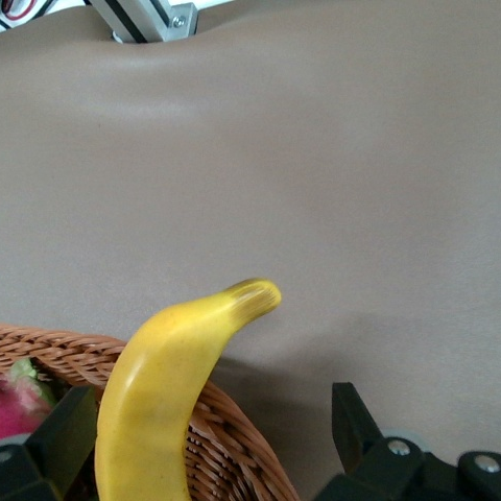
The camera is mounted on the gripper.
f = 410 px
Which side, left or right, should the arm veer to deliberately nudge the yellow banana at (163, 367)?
left
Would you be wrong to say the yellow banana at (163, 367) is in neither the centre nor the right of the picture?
no
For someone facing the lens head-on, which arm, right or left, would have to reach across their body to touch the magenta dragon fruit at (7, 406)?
left
